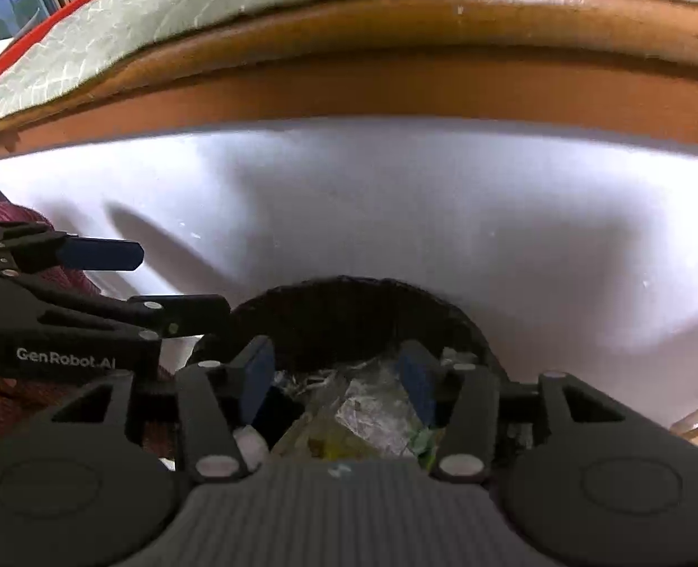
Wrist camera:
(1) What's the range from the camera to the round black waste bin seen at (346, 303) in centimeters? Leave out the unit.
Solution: 39.3
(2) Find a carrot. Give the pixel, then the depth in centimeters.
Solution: Can't see any carrot
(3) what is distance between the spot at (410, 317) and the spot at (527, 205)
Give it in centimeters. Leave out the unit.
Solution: 16.4
